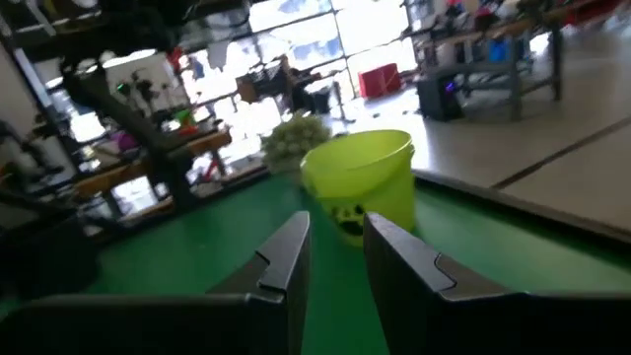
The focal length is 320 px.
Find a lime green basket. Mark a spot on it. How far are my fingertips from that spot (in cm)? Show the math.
Where the fingertips would meet: at (343, 231), depth ≈ 10.9 cm
Lime green basket: at (358, 177), depth ≈ 32.4 cm
Forward = object depth - fingertip depth = 32.4 - 10.9 = 21.5 cm
Right of the fingertips ≈ 3.6 cm
Down from the fingertips ≈ -1.7 cm
Straight-line distance = sqrt(forward^2 + right^2 + down^2) = sqrt(21.5^2 + 3.6^2 + (-1.7)^2) = 21.9 cm
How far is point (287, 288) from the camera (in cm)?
6.1
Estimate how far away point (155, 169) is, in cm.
68.1
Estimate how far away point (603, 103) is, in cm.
257.6
